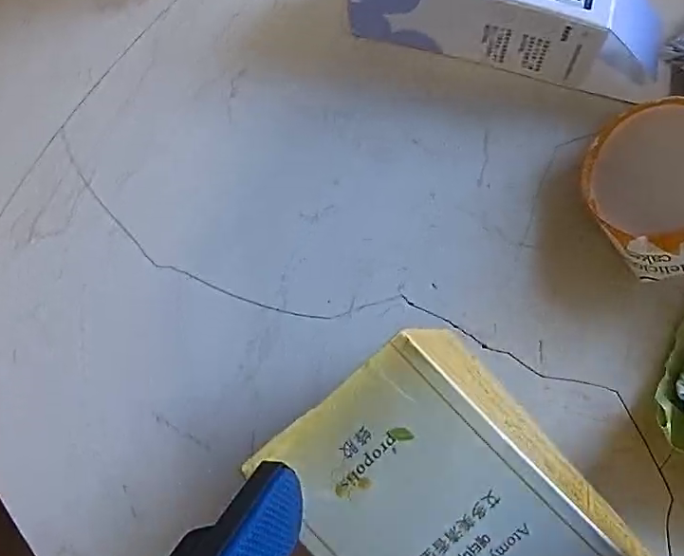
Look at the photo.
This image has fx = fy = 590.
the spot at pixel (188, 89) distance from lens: 20.2 cm
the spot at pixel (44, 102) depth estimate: 21.1 cm
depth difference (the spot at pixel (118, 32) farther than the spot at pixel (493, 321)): 4.8 cm
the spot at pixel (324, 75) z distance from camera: 19.8 cm
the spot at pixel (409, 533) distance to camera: 11.4 cm
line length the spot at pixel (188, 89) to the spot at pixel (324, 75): 5.1 cm
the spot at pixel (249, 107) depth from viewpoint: 19.7 cm
